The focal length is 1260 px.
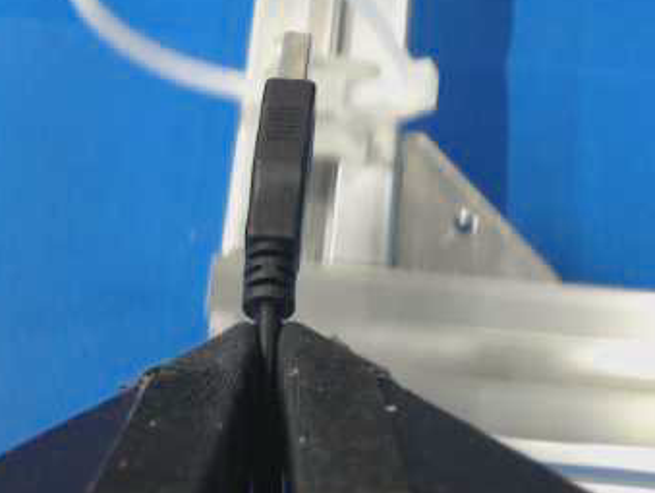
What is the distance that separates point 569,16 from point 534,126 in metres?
0.030

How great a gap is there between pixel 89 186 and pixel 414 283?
0.076 metres

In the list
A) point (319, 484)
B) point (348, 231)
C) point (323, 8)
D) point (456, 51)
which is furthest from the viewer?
point (456, 51)

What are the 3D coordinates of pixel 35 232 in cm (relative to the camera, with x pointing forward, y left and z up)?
(24.9, 5.8, 0.3)

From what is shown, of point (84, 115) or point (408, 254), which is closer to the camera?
point (408, 254)

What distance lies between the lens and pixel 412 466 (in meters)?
0.093

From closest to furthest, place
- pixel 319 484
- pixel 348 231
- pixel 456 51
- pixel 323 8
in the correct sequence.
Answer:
pixel 319 484 → pixel 348 231 → pixel 323 8 → pixel 456 51

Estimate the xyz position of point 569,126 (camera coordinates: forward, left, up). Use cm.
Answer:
(26.2, -5.0, 2.5)

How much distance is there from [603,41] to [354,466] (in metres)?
0.198

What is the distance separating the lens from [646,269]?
0.810 ft

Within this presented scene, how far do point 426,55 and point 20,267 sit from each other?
3.78 inches

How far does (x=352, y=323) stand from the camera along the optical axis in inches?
8.34

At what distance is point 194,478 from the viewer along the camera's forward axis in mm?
90

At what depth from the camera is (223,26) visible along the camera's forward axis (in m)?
0.273

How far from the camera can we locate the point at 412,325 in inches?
8.33

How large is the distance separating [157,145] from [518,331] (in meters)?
0.089

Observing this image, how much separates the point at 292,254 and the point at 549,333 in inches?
2.70

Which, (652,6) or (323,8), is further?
(652,6)

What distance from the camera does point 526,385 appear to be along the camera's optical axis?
20.8 cm

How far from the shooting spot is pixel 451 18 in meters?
0.275

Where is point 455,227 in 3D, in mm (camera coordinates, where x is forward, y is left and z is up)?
(225, -23, 3)

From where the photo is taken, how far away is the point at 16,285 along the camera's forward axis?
9.57 inches

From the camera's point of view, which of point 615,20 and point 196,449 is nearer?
point 196,449
